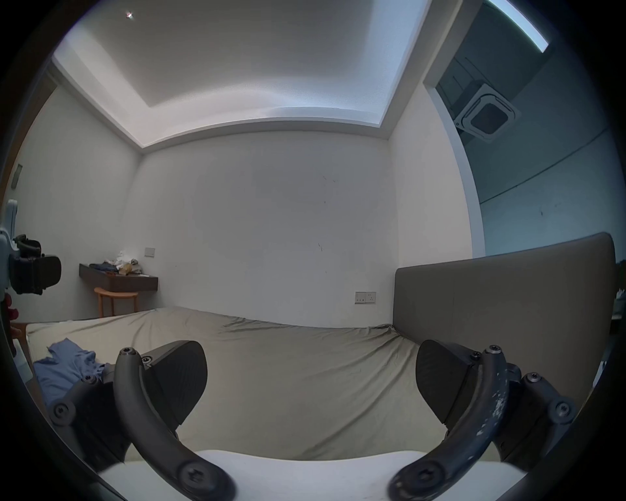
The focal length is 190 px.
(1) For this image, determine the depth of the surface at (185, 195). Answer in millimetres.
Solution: 1571 mm.
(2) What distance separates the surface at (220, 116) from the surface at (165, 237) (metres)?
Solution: 1.524 m.
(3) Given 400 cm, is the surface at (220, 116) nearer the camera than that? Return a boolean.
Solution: True
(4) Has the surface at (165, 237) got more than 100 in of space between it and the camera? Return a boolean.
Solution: False
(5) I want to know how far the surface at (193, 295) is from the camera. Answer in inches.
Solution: 56.4 in.
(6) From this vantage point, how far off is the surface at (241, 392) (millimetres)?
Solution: 474 mm.
